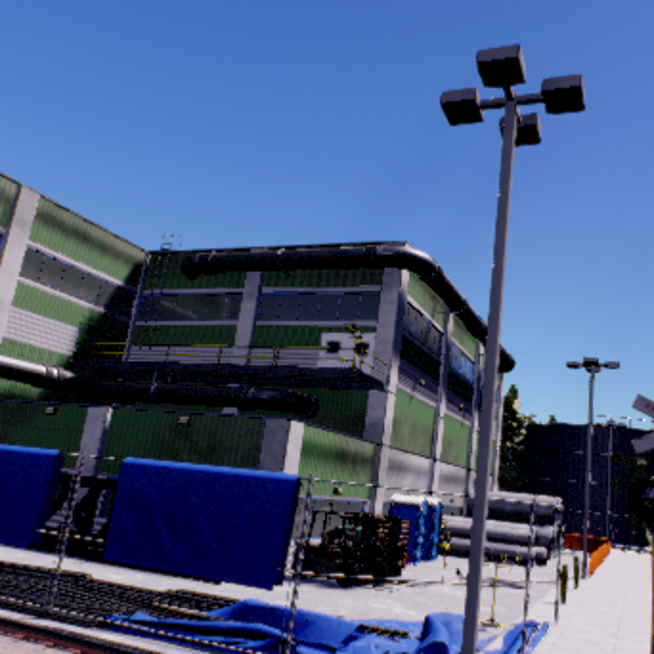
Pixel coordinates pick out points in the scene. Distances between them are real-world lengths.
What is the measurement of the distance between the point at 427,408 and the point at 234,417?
14.6 m

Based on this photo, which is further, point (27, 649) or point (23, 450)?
point (23, 450)

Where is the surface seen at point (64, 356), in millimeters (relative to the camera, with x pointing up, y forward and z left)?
(-1627, 33154, 12843)

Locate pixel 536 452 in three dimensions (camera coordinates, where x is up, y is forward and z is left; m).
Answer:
(-14.43, 66.44, -24.08)

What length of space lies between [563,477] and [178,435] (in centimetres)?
5164

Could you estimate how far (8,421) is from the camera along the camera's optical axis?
2734 cm

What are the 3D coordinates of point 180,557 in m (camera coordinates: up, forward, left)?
(-4.28, 11.63, 2.60)

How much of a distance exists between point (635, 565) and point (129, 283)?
114 feet

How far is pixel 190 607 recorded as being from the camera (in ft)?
47.1

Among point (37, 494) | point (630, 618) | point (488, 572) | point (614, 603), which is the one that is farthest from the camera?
point (488, 572)

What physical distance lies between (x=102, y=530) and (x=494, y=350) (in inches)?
726

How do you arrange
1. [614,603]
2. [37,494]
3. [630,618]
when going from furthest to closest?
[614,603] > [630,618] > [37,494]

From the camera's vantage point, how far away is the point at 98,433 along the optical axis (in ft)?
80.9

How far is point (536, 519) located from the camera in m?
35.6

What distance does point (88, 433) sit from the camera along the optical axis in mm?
24868

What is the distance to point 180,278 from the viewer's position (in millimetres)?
36428

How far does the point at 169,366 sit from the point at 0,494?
1655 cm

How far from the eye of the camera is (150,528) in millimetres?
12109

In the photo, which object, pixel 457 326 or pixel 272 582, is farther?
pixel 457 326

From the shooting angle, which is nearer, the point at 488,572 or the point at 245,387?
the point at 488,572

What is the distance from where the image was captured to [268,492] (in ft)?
36.5

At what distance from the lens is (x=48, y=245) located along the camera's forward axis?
3253cm

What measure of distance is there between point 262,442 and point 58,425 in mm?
9635
